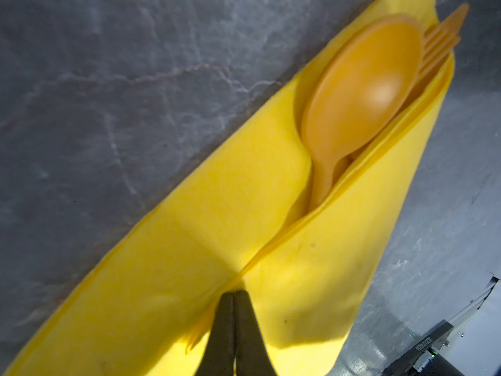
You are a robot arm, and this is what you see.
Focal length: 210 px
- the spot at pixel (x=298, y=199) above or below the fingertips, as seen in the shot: above
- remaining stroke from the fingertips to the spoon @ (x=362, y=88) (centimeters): 1.8
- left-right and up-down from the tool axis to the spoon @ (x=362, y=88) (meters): right 0.047 and up 0.083
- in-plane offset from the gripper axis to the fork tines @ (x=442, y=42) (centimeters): right 8.5 and up 9.7
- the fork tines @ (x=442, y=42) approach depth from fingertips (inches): 1.4
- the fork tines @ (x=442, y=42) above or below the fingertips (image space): above
